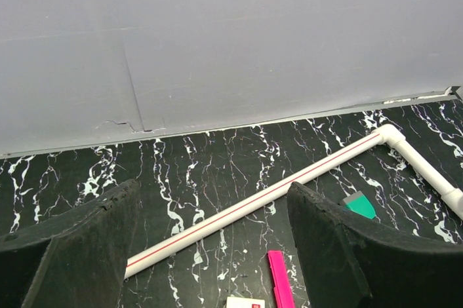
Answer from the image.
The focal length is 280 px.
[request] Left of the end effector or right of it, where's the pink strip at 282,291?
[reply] Hmm, right.
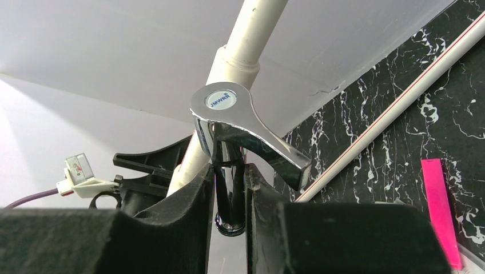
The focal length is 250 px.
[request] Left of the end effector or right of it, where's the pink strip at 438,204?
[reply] Hmm, right.
